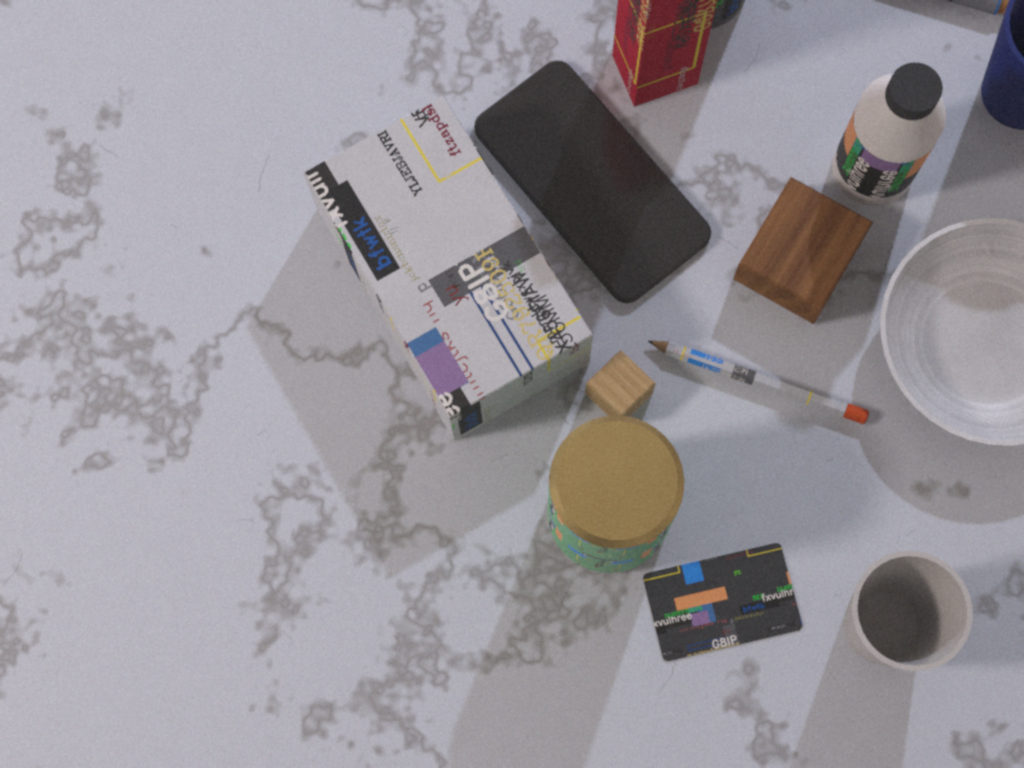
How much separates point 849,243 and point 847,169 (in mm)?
49

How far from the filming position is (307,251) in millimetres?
1082

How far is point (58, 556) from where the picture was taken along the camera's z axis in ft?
3.40

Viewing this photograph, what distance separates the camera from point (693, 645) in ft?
3.35

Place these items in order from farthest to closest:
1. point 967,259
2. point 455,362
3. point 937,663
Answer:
point 967,259
point 455,362
point 937,663

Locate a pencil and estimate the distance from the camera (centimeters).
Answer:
(762, 381), 104.9 centimeters

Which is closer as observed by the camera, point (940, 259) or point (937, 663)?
point (937, 663)

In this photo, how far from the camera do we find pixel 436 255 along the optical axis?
1010mm

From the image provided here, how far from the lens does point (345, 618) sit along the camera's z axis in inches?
40.43

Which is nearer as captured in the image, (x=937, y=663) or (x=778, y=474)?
(x=937, y=663)

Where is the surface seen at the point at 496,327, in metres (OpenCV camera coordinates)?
(-0.009, -0.033, 0.999)

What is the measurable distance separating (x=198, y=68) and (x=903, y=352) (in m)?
0.48

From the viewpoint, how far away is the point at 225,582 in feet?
3.39

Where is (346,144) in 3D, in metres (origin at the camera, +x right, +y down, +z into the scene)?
(-0.106, -0.153, 1.099)

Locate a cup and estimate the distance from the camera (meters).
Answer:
(908, 612), 1.020 meters

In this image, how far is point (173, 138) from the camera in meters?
1.10

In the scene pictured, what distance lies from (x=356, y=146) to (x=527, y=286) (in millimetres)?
135

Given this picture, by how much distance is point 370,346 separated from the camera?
1.07m

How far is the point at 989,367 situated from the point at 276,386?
44.0cm
